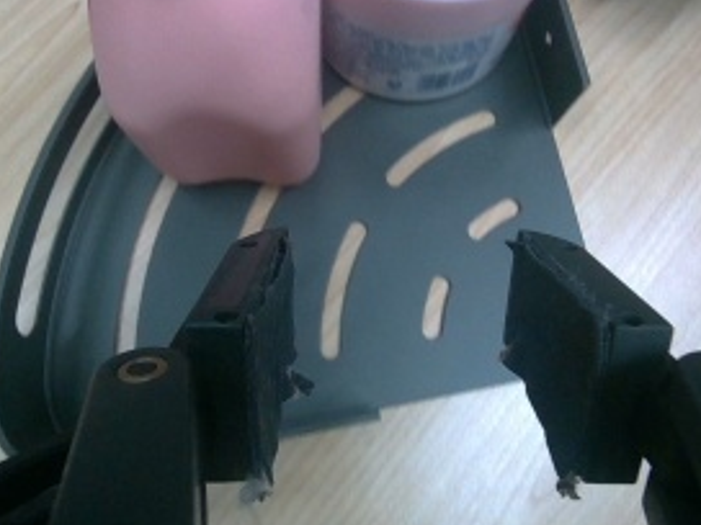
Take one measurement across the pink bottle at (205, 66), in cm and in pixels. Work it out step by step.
Real size ≈ 6.3 cm
Opposite edges: (96, 66), (320, 66)
Size in the image = 320 − 96 = 224 px
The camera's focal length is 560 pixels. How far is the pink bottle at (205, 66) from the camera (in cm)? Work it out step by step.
Distance from the camera = focal length × real size ÷ size in the image = 560 × 6.3 ÷ 224 = 15.8 cm
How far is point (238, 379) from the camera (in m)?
0.08
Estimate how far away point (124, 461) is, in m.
0.06
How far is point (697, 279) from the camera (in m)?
0.23
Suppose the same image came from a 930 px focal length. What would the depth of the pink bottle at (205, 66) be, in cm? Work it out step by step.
Distance from the camera = focal length × real size ÷ size in the image = 930 × 6.3 ÷ 224 = 26.2 cm
